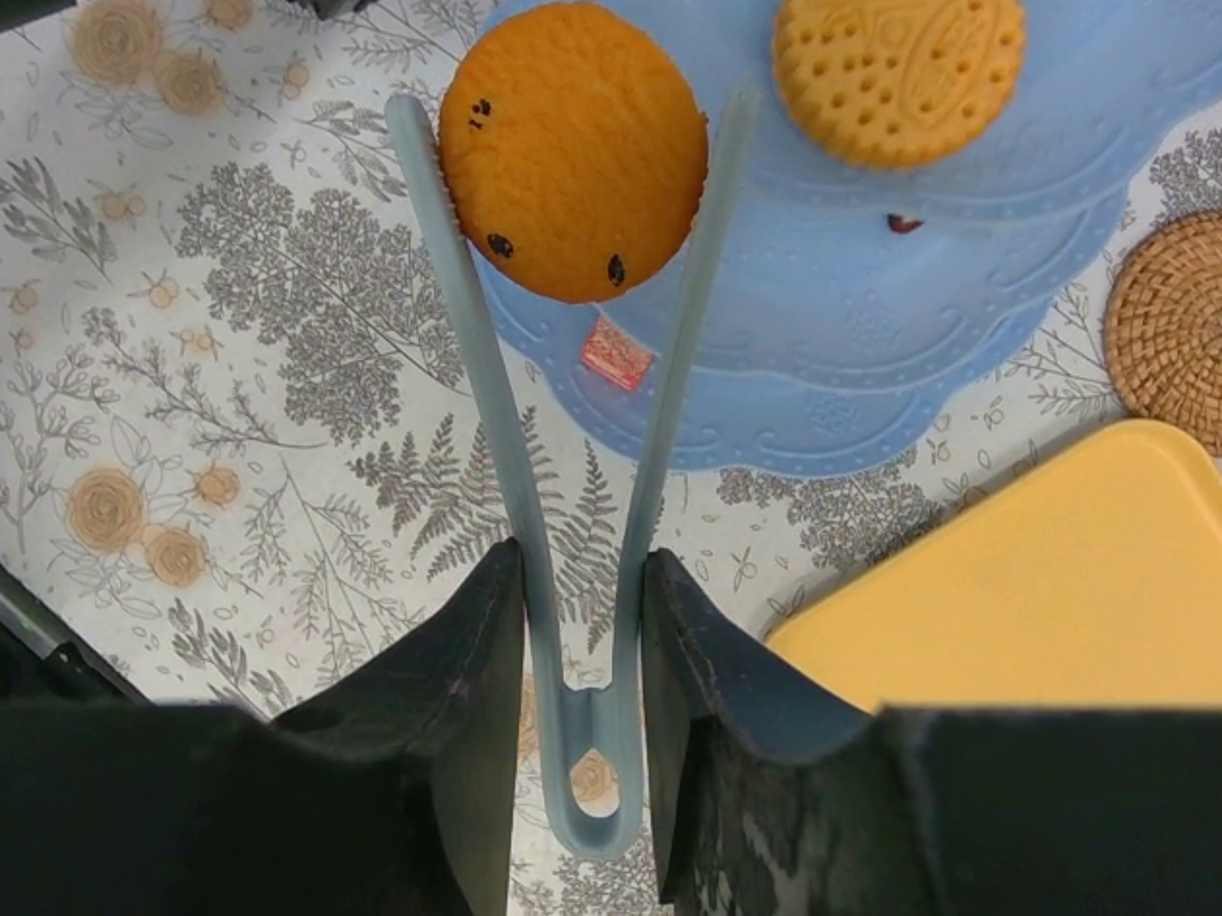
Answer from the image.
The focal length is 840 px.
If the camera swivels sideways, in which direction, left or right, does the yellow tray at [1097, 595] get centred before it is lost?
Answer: right
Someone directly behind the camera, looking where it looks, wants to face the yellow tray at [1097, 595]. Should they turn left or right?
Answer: right
